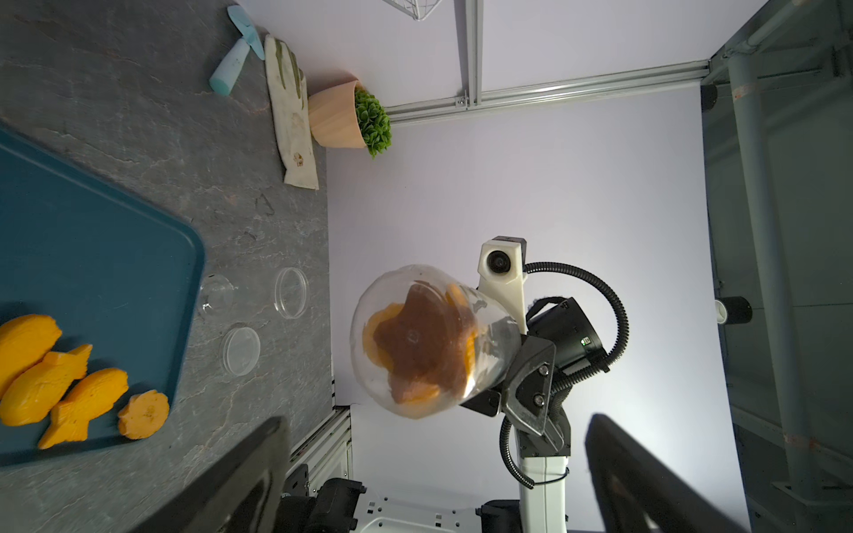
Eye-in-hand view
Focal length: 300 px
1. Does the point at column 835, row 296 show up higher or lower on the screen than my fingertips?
higher
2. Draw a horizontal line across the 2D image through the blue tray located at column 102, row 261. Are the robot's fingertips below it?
yes
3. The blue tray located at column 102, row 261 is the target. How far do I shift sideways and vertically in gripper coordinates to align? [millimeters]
left: 304mm and down: 36mm
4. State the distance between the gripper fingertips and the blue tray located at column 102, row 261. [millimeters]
roughly 358mm
